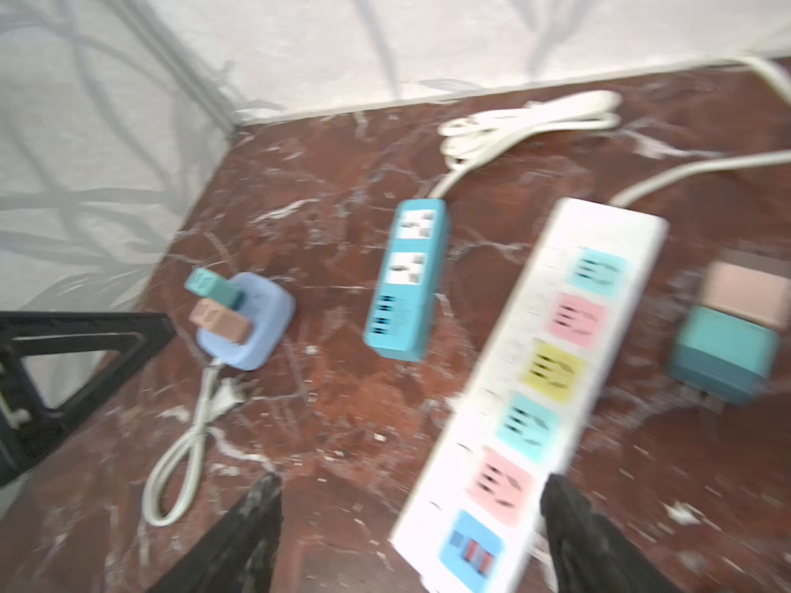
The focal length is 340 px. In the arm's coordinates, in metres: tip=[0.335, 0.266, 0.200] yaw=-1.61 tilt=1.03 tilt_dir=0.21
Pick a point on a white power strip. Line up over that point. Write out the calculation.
White power strip: at (464, 529)
Where the gripper would land: (494, 495)
Gap right in the picture ~ -0.022 m
Gap up in the picture ~ -0.019 m
Picture right, in the arm's axes = (cos(yaw), sin(yaw)) = (cos(-1.61), sin(-1.61)) = (-0.039, -0.999)
Picture up, in the arm's axes = (-sin(yaw), cos(yaw)) = (0.999, -0.039)
Move = gap right * picture right + gap up * picture up = -0.022 * (-0.039, -0.999) + (-0.019) * (0.999, -0.039) = (-0.018, 0.023) m
New position = tip + move = (0.335, 0.266) + (-0.018, 0.023) = (0.317, 0.289) m
Distance to move = sqrt((-0.018)**2 + 0.023**2) = 0.029 m
Lined up before the move (within 0.02 m)? 0.029 >= 0.02, so no
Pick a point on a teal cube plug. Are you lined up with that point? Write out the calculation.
Teal cube plug: at (725, 349)
Where the gripper would land: (494, 495)
Gap right in the picture ~ 0.158 m
Gap up in the picture ~ 0.076 m
Picture right, in the arm's axes = (cos(yaw), sin(yaw)) = (cos(-1.61), sin(-1.61)) = (-0.039, -0.999)
Picture up, in the arm's axes = (-sin(yaw), cos(yaw)) = (0.999, -0.039)
Move = gap right * picture right + gap up * picture up = 0.158 * (-0.039, -0.999) + 0.076 * (0.999, -0.039) = (0.070, -0.161) m
New position = tip + move = (0.335, 0.266) + (0.070, -0.161) = (0.405, 0.105) m
Distance to move = sqrt(0.070**2 + (-0.161)**2) = 0.176 m
Lined up (within 0.02 m)? 0.176 >= 0.02, so no
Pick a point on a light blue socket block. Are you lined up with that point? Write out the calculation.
Light blue socket block: at (402, 303)
Where the gripper would land: (494, 495)
Gap right in the picture ~ -0.066 m
Gap up in the picture ~ 0.150 m
Picture right, in the arm's axes = (cos(yaw), sin(yaw)) = (cos(-1.61), sin(-1.61)) = (-0.039, -0.999)
Picture up, in the arm's axes = (-sin(yaw), cos(yaw)) = (0.999, -0.039)
Move = gap right * picture right + gap up * picture up = -0.066 * (-0.039, -0.999) + 0.150 * (0.999, -0.039) = (0.152, 0.060) m
New position = tip + move = (0.335, 0.266) + (0.152, 0.060) = (0.487, 0.326) m
Distance to move = sqrt(0.152**2 + 0.060**2) = 0.163 m
Lined up (within 0.02 m)? 0.163 >= 0.02, so no
